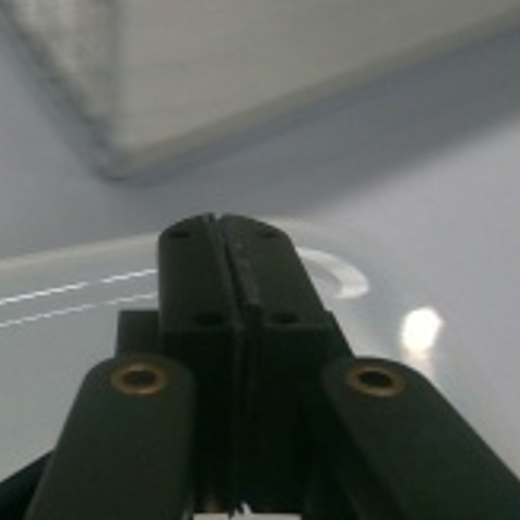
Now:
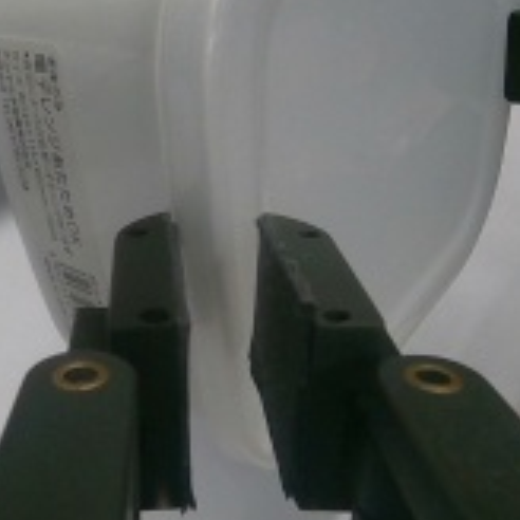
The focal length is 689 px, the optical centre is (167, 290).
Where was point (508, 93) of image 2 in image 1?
moved
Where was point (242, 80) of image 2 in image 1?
out of view
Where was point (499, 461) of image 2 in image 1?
on the gripper
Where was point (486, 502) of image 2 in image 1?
on the gripper
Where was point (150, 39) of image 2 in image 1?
out of view
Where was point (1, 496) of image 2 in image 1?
on the gripper
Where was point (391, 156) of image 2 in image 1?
out of view
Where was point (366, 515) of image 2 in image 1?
on the gripper
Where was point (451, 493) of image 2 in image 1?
on the gripper
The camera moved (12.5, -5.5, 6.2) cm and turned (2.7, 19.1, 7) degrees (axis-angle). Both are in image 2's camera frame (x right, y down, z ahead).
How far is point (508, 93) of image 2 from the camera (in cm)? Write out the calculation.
In image 1: it moved, so can't triangulate
Estimated depth ~ 17.4 cm
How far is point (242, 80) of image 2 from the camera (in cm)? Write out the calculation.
In image 1: out of view, so can't triangulate
Estimated depth ~ 10.7 cm
